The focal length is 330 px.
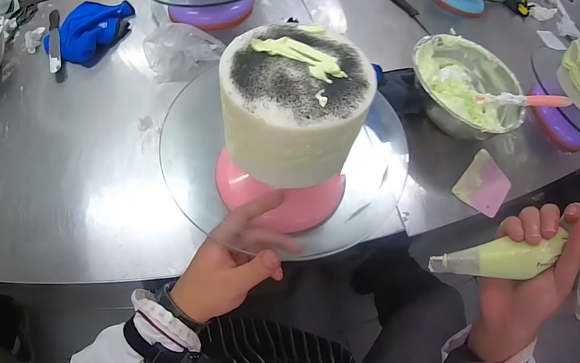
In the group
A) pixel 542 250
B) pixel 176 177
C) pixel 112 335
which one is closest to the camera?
pixel 542 250

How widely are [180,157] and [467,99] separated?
0.480 meters

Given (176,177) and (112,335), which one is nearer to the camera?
(112,335)

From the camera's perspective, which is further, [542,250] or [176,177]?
[176,177]

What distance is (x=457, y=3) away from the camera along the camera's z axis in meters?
0.804

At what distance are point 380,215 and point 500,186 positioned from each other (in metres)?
0.240

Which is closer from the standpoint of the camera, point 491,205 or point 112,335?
point 112,335

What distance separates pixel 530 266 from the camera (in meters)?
0.213

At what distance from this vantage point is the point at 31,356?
35.83 inches

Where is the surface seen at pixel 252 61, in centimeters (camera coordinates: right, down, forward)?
(-3.5, -11.1, 29.5)

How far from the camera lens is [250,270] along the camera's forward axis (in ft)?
0.976

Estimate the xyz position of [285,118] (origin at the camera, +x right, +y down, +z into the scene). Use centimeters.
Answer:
(-0.4, -5.0, 26.3)

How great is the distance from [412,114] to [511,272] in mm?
390

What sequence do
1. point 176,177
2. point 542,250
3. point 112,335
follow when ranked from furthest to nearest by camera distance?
point 176,177, point 112,335, point 542,250

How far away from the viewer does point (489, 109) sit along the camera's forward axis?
0.554 meters

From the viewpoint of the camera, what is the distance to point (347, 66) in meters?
0.301

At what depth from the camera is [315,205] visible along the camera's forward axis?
0.427m

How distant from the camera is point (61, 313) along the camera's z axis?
888mm

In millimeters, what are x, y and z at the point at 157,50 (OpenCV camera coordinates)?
(-233, -221, 513)

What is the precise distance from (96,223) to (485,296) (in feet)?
1.568

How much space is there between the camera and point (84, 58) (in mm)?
541

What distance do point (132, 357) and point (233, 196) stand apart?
0.789 feet

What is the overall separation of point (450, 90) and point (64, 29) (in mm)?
812
